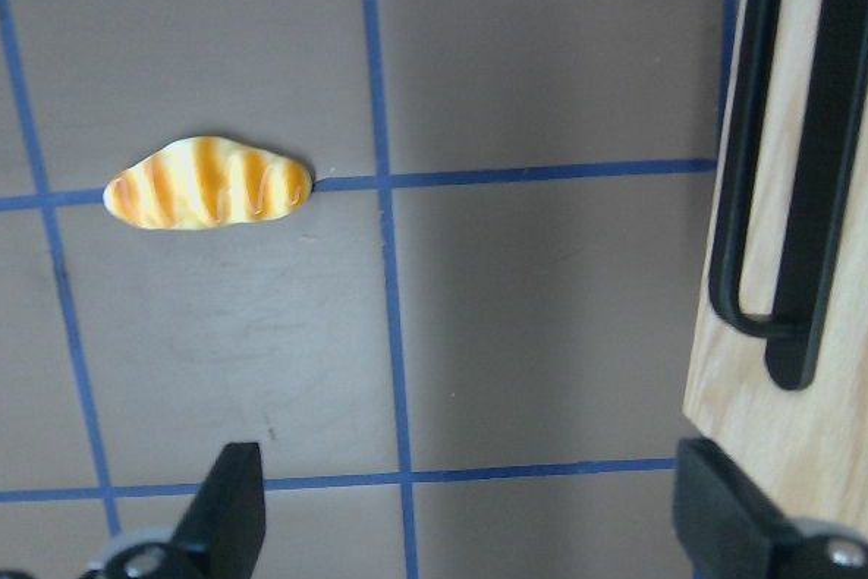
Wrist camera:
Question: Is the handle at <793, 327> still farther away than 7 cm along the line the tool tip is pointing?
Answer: Yes.

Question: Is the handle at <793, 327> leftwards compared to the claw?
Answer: No.

